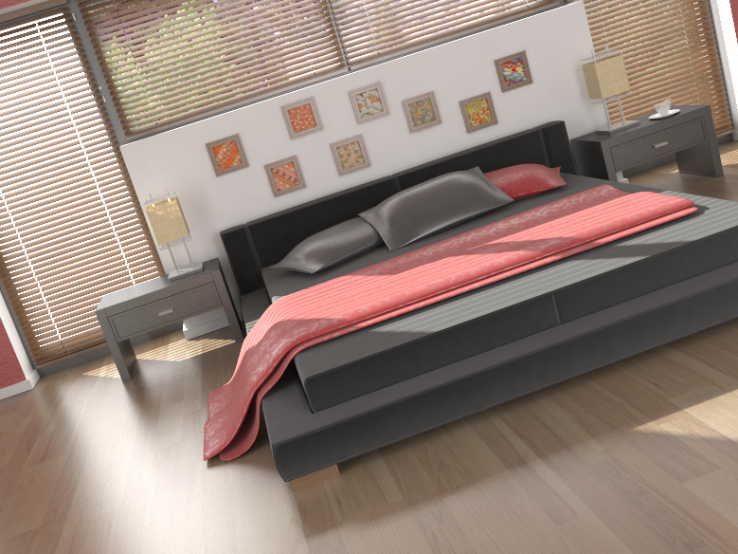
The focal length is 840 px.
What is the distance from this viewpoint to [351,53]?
5.25 m

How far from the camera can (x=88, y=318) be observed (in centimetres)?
524

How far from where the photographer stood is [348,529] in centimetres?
243

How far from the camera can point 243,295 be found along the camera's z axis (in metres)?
4.87

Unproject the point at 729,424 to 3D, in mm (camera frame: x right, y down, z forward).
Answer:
(1009, 413, 2388)

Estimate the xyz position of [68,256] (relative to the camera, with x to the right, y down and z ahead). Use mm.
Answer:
(-1835, -124, 5084)

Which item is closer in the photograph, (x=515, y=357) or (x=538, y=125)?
(x=515, y=357)

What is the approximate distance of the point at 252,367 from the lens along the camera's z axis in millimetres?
3324

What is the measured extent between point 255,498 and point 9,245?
9.82 ft

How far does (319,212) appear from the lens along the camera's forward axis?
486 cm

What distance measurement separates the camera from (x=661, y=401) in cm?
262

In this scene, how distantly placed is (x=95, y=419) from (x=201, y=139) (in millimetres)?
1710

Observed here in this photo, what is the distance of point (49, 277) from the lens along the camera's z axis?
16.9ft

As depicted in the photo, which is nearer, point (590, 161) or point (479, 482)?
point (479, 482)

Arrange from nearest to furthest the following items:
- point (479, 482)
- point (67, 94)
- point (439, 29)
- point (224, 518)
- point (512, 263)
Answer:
point (479, 482), point (224, 518), point (512, 263), point (67, 94), point (439, 29)

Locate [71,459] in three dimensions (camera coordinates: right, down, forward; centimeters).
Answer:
(-130, 80, 365)

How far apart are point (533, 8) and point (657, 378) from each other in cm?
332

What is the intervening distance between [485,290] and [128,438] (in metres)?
1.72

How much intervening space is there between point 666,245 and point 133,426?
242 cm

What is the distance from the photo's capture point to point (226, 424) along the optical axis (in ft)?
10.8

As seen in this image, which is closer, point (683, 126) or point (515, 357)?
point (515, 357)

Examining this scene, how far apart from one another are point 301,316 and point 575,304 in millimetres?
1088

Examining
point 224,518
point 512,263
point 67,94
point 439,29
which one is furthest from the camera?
point 439,29
